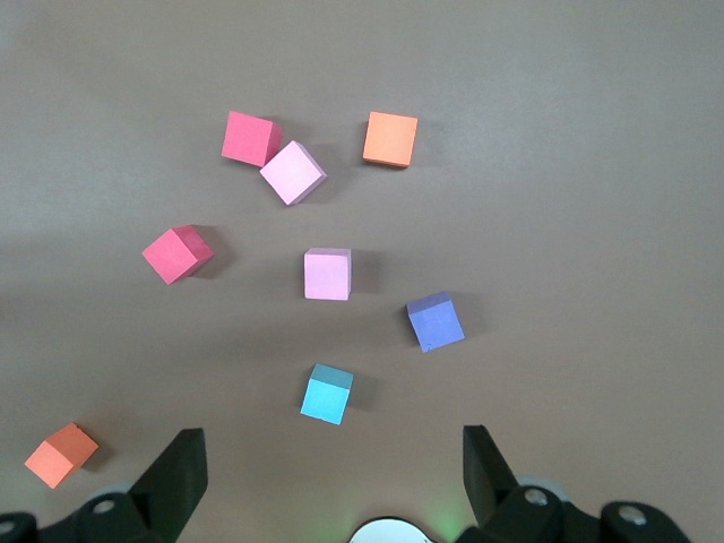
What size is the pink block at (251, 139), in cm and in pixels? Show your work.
True size ~ 7.2 cm
Endpoints: (225, 133), (279, 146)
Size in the image = sqrt((279 - 225)**2 + (146 - 133)**2) = 56 px
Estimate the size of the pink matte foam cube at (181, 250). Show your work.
True size ~ 7.9 cm
Endpoints: (156, 270), (200, 236)
Size in the image = sqrt((200 - 156)**2 + (270 - 236)**2) = 56 px
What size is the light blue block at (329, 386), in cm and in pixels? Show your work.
True size ~ 7.5 cm
Endpoints: (320, 418), (334, 369)
Size in the image = sqrt((334 - 320)**2 + (418 - 369)**2) = 51 px
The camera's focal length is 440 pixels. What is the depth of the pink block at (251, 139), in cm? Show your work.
Distance = focal length * true size / size in the image = 440 * 7.2 / 56 = 56.6 cm
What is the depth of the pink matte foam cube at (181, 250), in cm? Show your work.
Distance = focal length * true size / size in the image = 440 * 7.9 / 56 = 62.1 cm
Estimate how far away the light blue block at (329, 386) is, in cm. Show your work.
Distance = focal length * true size / size in the image = 440 * 7.5 / 51 = 64.7 cm
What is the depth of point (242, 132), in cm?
57.7
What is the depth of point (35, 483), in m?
0.774
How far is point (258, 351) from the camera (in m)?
0.695
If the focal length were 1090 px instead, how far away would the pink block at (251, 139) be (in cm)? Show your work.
Distance = focal length * true size / size in the image = 1090 * 7.2 / 56 = 140.1 cm
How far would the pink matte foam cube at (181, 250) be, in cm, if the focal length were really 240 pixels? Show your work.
Distance = focal length * true size / size in the image = 240 * 7.9 / 56 = 33.9 cm
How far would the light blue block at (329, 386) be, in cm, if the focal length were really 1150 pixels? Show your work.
Distance = focal length * true size / size in the image = 1150 * 7.5 / 51 = 169.1 cm
